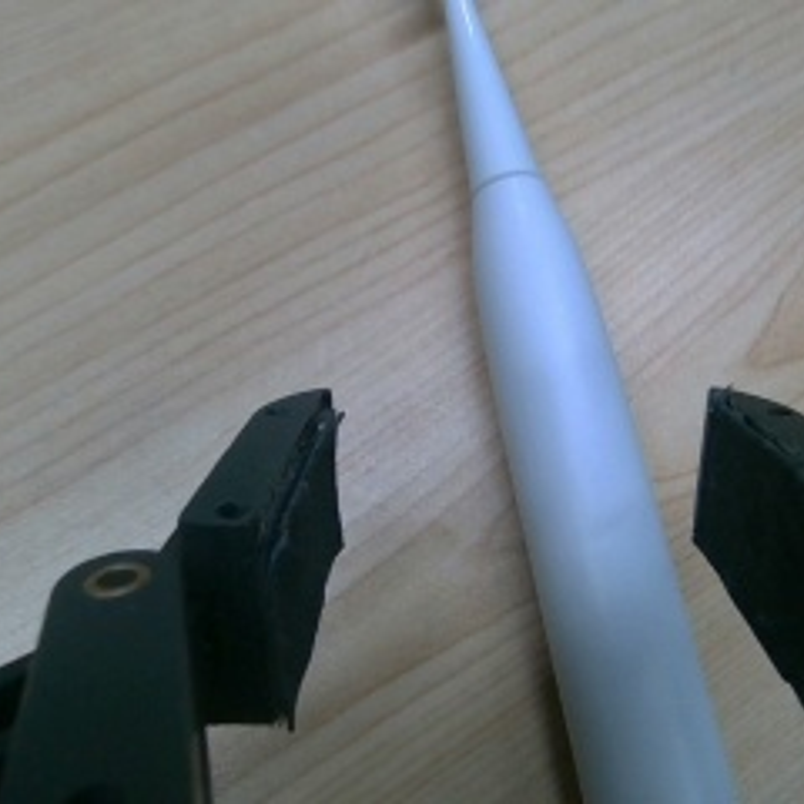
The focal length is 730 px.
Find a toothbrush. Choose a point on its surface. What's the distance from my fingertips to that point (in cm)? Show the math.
Where the fingertips would meet: pixel (504, 450), depth: about 11.4 cm
Toothbrush: pixel (641, 725), depth: about 11.6 cm
Forward = object depth - fingertip depth = 11.6 - 11.4 = 0.2 cm
Right of the fingertips: about 2.2 cm
Down from the fingertips: about 4.4 cm
Straight-line distance = sqrt(forward^2 + right^2 + down^2) = sqrt(0.2^2 + 2.2^2 + 4.4^2) = 4.9 cm
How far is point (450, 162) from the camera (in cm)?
16.8
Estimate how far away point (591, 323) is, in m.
0.136
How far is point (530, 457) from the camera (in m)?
0.132
